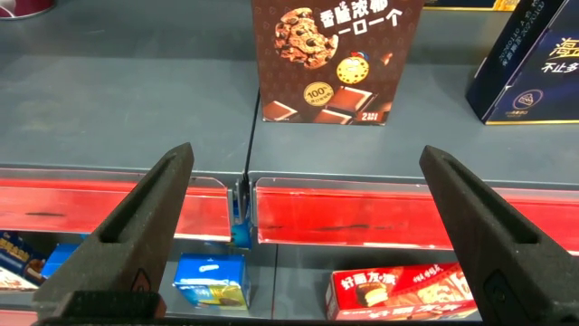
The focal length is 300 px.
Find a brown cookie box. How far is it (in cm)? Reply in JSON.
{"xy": [336, 59], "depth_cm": 18.5}
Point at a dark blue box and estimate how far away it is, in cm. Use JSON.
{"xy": [529, 59], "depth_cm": 18.2}
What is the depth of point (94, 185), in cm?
19.9
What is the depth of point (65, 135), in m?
0.217
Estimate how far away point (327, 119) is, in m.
0.217
